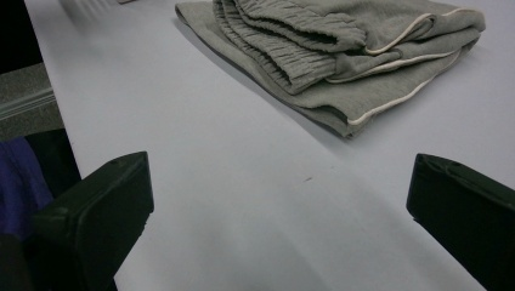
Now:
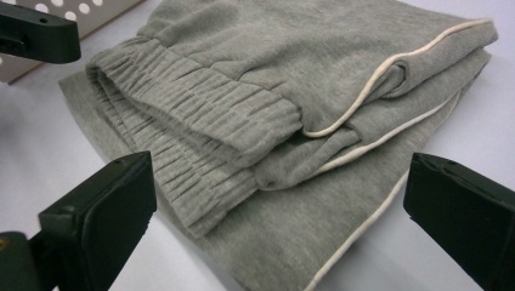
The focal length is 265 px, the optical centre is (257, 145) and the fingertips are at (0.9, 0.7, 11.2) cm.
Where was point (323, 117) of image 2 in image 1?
[378, 43]
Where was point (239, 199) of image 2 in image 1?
[323, 74]
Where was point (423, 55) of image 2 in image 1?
[444, 17]
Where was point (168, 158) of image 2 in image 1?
[278, 46]
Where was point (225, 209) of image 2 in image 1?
[315, 76]
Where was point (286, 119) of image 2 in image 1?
[359, 35]
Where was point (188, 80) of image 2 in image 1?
[291, 10]
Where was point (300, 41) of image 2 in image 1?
[368, 1]
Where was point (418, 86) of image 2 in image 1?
[438, 36]
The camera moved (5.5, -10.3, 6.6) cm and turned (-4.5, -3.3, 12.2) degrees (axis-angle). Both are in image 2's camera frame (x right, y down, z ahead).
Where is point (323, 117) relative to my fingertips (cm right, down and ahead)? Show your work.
Same point in image 1: (378, 43)
Lens distortion: small
With the camera's turn undone = (378, 43) rotated by (4.5, 3.3, -12.2) degrees = (373, -12)
Parallax in y = -12 - 117 = -129 px
Pixels from centre = -12 - 145 = -157 px
Depth = (focal length · move down - pixels from centre · move ahead) / parallax = (265 · (-10.3) - (-157) · 6.6) / (-129) = (-2729.5 - (-1036.2)) / (-129) = -1693.3 / (-129) = 13.1 cm
Right of the camera = (x - centre x) · depth / focal length = (323 - 257) · 13.1 / 265 = 3.3 cm
Down from the camera = (y - centre y) · depth / focal length = (117 - 145) · 13.1 / 265 = -1.4 cm
From the fingertips = (right, down, depth) - fingertips = (3.3, -1.4, 13.1) - (0.9, 0.7, 11.2) = (2.4, -2.1, 1.9) cm
Is that point where the fingertips would close? no
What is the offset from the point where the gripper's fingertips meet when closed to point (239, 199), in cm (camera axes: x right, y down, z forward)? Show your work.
Same point in image 1: (323, 74)
Lens distortion: small
With the camera's turn undone = (323, 74) rotated by (4.5, 3.3, -12.2) degrees = (322, 35)
Parallax in y = 35 - 199 = -164 px
Pixels from centre = 35 - 145 = -110 px
Depth = (focal length · move down - pixels from centre · move ahead) / parallax = (265 · (-10.3) - (-110) · 6.6) / (-164) = (-2729.5 - (-726)) / (-164) = -2003.5 / (-164) = 12.2 cm
Right of the camera = (x - centre x) · depth / focal length = (239 - 257) · 12.2 / 265 = -0.8 cm
Down from the camera = (y - centre y) · depth / focal length = (199 - 145) · 12.2 / 265 = 2.5 cm
From the fingertips = (right, down, depth) - fingertips = (-0.8, 2.5, 12.2) - (0.9, 0.7, 11.2) = (-1.7, 1.8, 1.0) cm
Is that point where the fingertips would close? no
